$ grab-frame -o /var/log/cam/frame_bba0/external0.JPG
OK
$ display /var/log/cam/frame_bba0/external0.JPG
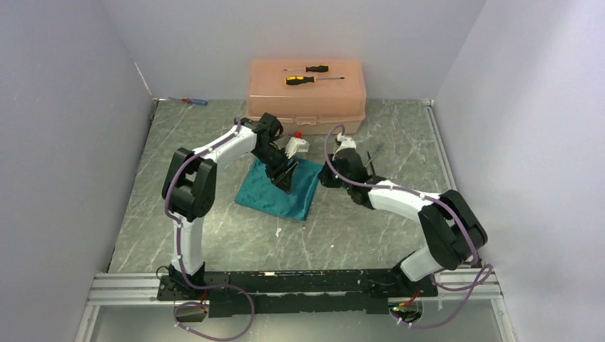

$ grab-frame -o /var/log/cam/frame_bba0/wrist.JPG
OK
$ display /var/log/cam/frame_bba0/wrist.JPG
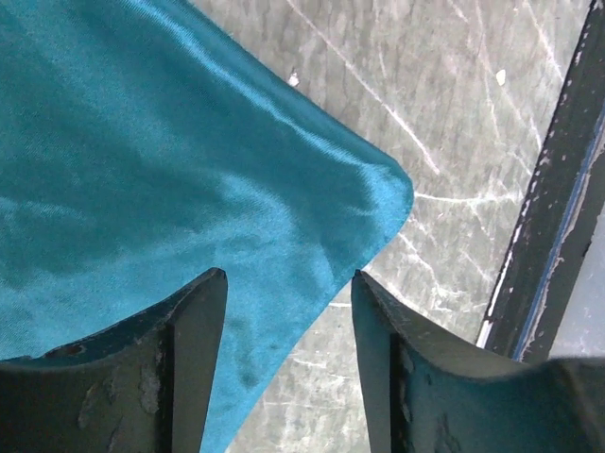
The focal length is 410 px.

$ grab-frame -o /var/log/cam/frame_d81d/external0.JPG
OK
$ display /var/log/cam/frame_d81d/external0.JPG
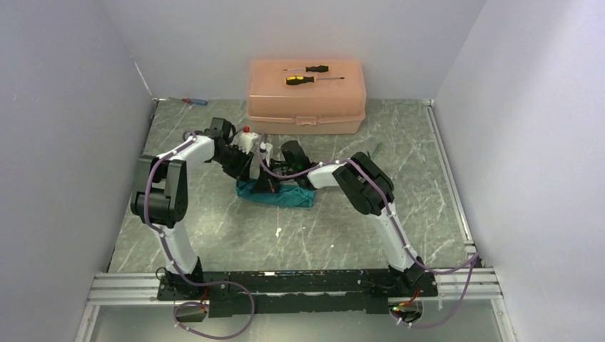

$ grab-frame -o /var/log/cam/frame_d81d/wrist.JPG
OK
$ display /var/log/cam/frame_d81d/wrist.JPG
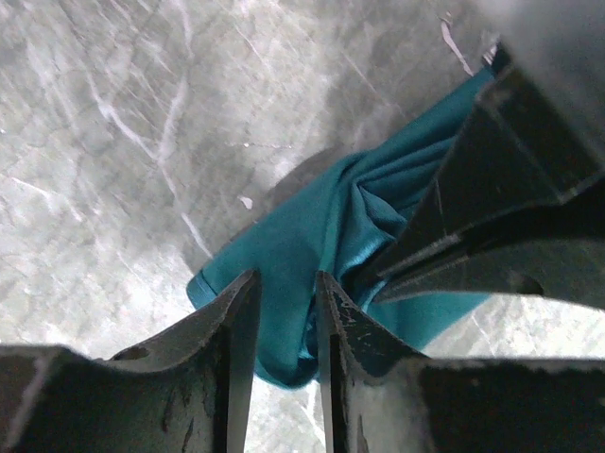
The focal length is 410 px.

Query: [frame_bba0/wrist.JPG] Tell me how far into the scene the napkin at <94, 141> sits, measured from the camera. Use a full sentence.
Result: The range from the camera to the napkin at <94, 141> is 167 mm.
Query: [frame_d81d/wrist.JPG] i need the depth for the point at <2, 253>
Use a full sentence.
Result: The z-distance from the camera to the point at <2, 253> is 142 mm.
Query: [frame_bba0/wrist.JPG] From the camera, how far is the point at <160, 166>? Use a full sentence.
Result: By my estimate, the point at <160, 166> is 181 mm from the camera.
